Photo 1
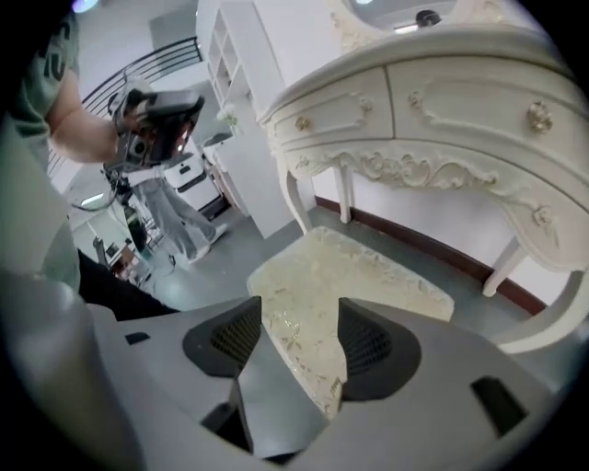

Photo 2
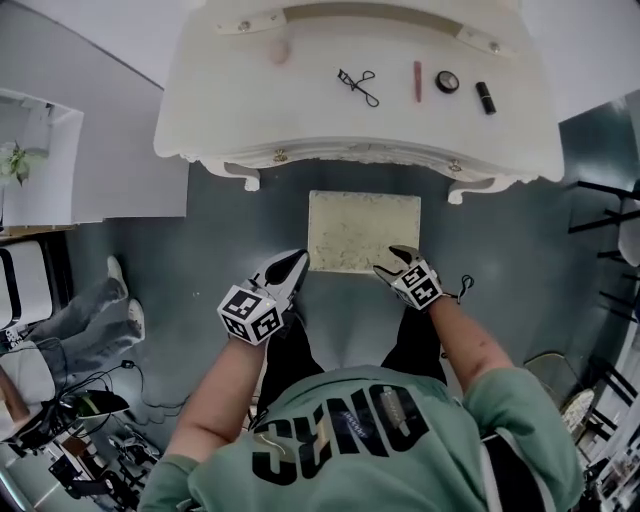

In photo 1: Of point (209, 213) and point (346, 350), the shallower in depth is point (346, 350).
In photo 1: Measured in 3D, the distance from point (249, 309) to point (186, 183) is 257.1 centimetres.
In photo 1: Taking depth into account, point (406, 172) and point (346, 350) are 26.8 centimetres apart.
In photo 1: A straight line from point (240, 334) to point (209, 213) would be 248.0 centimetres long.
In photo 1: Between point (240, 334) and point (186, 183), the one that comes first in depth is point (240, 334).
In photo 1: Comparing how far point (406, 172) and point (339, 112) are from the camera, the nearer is point (406, 172).
